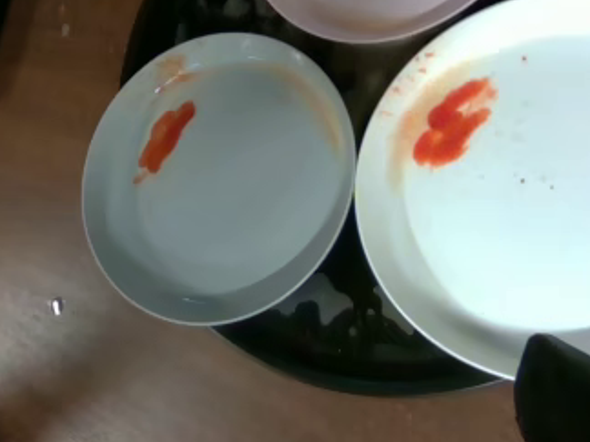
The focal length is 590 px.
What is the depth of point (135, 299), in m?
0.376
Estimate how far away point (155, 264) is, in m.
0.391
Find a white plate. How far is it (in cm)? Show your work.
Location: (213, 228)
Edges: (218, 35), (218, 322)
Size in the image = 322 - 35 = 287 px
Physical size ~ 18.5 cm
Distance = focal length * physical size / size in the image = 590 * 18.5 / 287 = 38.0 cm
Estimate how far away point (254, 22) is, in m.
0.413
